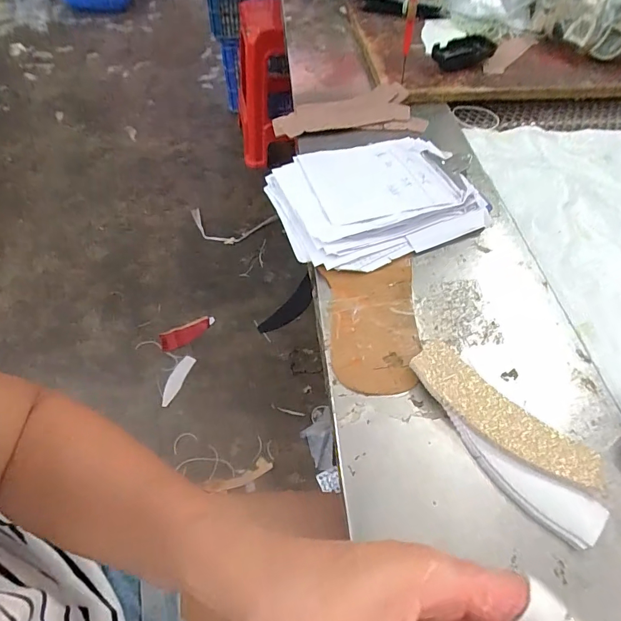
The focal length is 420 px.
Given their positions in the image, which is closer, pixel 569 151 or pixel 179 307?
pixel 569 151

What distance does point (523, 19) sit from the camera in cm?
75.9

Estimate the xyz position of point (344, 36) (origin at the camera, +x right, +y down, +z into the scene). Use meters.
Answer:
(0.064, -0.518, 0.791)

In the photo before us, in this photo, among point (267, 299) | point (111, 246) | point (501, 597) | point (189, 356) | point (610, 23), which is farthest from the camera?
point (111, 246)

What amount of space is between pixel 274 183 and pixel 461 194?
213 mm

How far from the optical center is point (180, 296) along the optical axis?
1.316m

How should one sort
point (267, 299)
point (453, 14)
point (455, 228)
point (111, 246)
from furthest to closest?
point (111, 246)
point (267, 299)
point (453, 14)
point (455, 228)

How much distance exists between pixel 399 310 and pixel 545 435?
0.157 meters

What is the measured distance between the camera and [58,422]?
10.25 inches

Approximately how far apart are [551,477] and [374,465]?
124 mm

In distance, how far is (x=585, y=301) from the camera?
0.426 m

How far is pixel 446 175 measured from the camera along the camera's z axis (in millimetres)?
499

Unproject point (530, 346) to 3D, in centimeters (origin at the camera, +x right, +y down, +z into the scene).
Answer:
(19.7, 3.3, 37.5)

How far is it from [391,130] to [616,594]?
1.793 ft

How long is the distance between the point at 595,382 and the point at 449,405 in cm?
13.8

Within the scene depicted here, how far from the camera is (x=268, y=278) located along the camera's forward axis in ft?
4.530

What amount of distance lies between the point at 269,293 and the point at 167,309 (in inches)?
12.53

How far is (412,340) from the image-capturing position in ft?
1.235

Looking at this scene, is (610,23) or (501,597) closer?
(501,597)

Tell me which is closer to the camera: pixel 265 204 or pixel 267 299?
pixel 267 299

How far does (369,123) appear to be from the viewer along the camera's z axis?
0.595m

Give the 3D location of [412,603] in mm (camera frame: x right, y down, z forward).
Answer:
(39, 112, 159)

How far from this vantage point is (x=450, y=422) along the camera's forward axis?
33.2 centimetres
